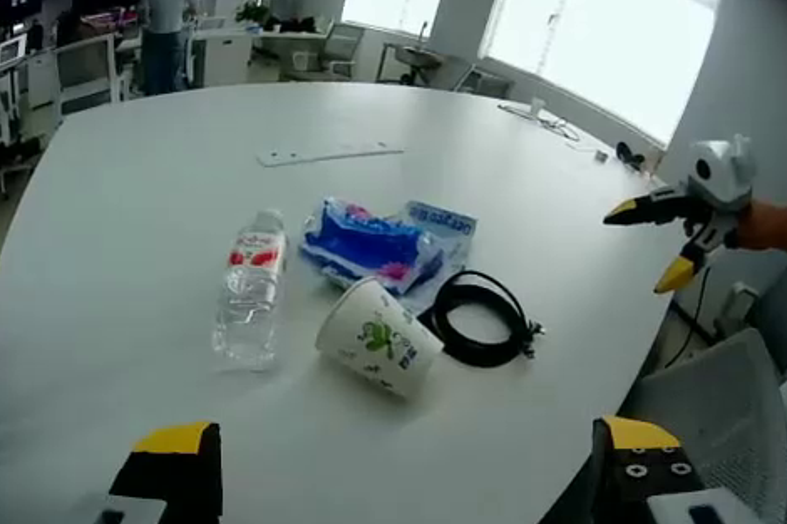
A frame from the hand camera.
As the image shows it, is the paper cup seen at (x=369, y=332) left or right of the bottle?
right
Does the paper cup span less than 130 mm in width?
Yes.
